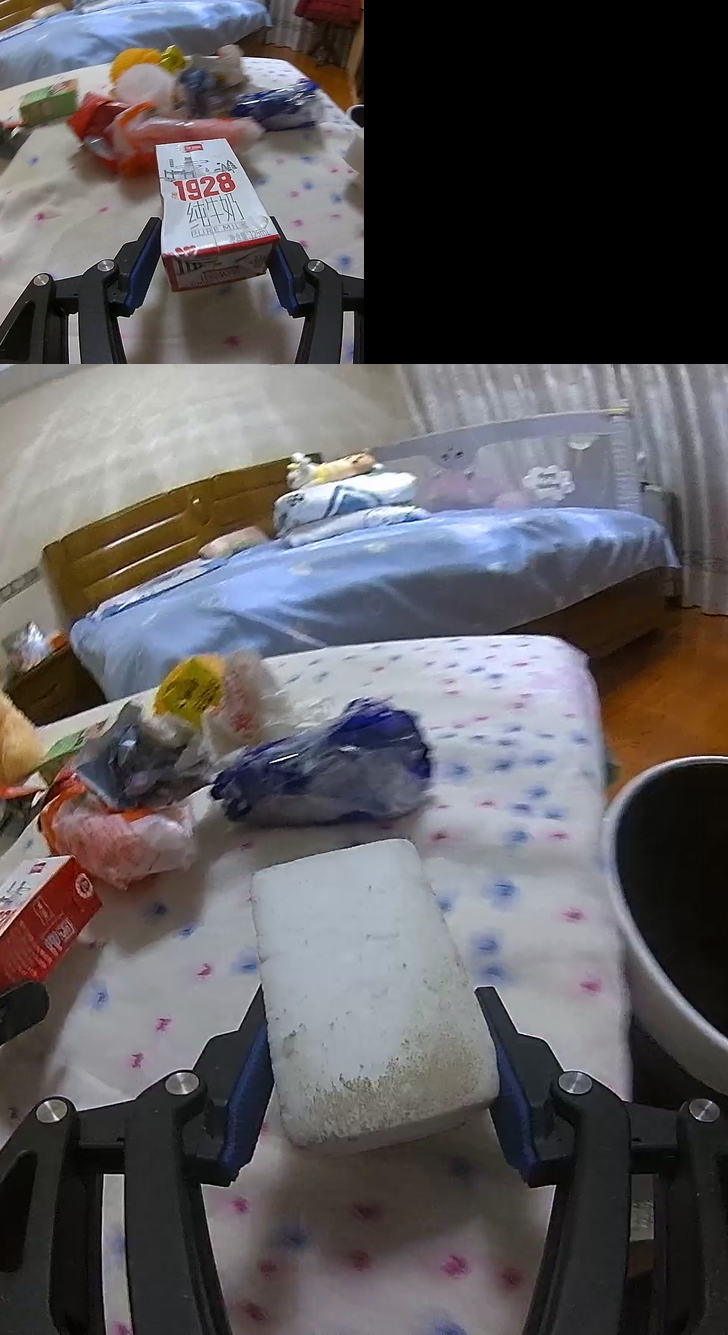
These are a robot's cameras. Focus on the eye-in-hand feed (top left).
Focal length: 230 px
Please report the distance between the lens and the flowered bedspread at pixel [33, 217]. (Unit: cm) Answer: 16.9
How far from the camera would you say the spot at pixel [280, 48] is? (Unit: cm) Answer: 210.1
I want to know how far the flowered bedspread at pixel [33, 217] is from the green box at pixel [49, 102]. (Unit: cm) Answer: 16.7
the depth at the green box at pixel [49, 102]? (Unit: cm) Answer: 25.9
